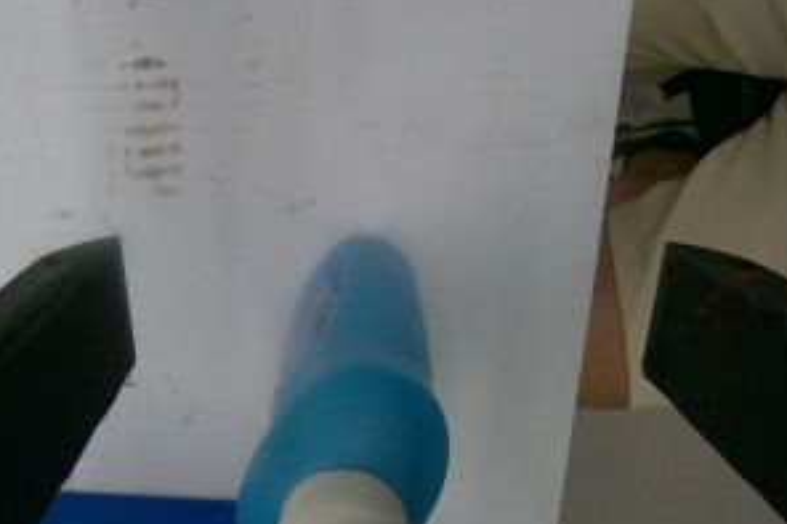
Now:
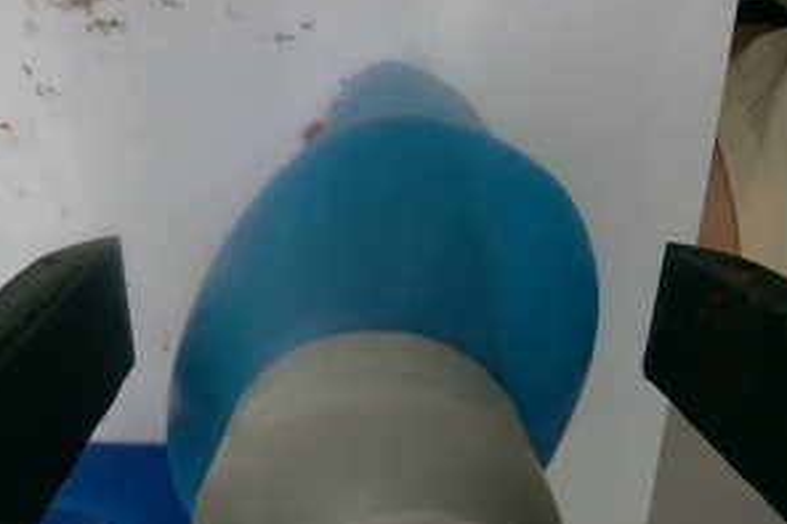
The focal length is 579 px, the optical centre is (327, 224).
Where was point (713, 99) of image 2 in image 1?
[591, 264]
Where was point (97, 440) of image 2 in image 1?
[128, 492]
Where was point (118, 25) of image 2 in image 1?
[174, 191]
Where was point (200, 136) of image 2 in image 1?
[229, 271]
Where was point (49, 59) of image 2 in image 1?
[122, 211]
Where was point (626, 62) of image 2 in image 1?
[531, 237]
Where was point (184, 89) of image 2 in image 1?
[220, 237]
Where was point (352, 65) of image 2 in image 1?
[341, 228]
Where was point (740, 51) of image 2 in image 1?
[640, 196]
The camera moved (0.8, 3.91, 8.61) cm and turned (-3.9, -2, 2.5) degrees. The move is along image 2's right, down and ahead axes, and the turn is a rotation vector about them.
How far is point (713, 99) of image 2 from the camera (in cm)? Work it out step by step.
In image 1: (591, 264)
Lens distortion: small
With the camera's turn undone = (591, 264) rotated by (3.9, 2, -2.5) degrees = (616, 213)
Disparity in y = 213 − 99 = 114 px
Pixels from centre = 213 − 224 = -11 px
Depth = (focal length × move down − pixels from centre × move ahead) ÷ disparity = (579 × 3.91 − (-11) × 8.61) ÷ 114 = (2263.89 − (-94.71)) ÷ 114 = 2358.6 ÷ 114 = 20.7 cm
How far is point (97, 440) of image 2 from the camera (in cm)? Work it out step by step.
In image 1: (128, 492)
Lens distortion: small
With the camera's turn undone = (128, 492) rotated by (3.9, 2, -2.5) degrees = (166, 451)
Disparity in x = 166 − 97 = 69 px
Pixels from centre = 166 − 327 = -161 px
Depth = (focal length × move right − pixels from centre × move ahead) ÷ disparity = (579 × 0.8 − (-161) × 8.61) ÷ 69 = (463.2 − (-1386.21)) ÷ 69 = 1849.41 ÷ 69 = 26.8 cm
